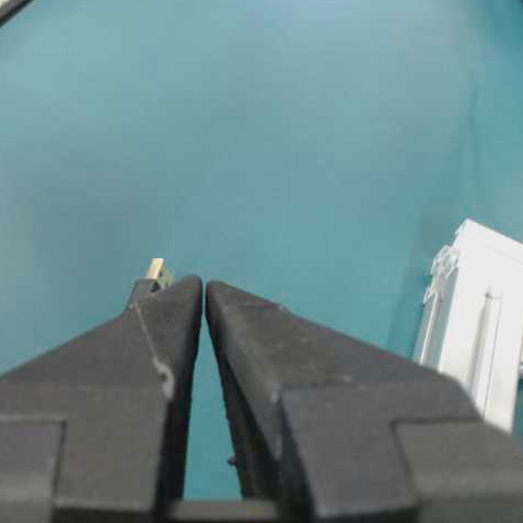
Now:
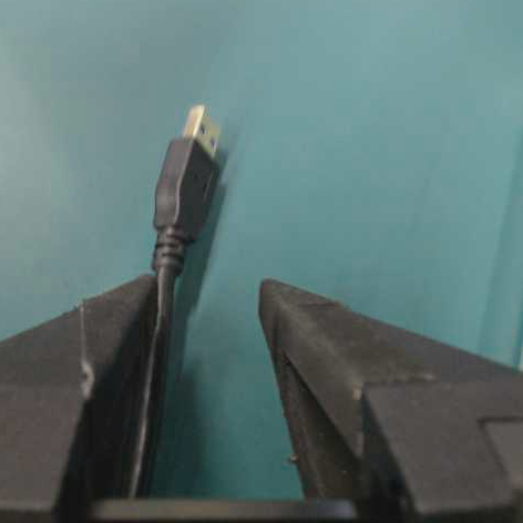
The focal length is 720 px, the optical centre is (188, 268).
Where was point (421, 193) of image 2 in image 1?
hidden
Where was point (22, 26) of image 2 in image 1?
[25, 182]
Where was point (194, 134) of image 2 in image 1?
[155, 277]
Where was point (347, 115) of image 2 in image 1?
[270, 275]
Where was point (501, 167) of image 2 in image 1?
[383, 326]
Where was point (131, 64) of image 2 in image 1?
[108, 220]
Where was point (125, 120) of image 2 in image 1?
[100, 262]
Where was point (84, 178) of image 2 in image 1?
[65, 303]
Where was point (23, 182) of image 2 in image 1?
[17, 301]
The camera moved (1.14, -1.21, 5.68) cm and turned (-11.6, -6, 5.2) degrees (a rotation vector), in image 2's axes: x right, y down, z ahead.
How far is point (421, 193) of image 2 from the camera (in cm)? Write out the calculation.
In image 1: hidden, so can't triangulate
Estimated depth ~ 21.4 cm
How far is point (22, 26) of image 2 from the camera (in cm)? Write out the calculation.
In image 1: (25, 182)
Lens distortion: small
Corrected for the turn = (25, 182) rotated by (11.6, 6, -5.2) degrees = (84, 44)
Shift in x = 84 - 22 = 62 px
Pixels from centre = 84 - 188 = -104 px
Depth = (focal length * move right - pixels from centre * move ahead) / shift = (720 * 1.14 - (-104) * 5.68) / 62 = (820.8 - (-590.72)) / 62 = 1411.52 / 62 = 22.8 cm
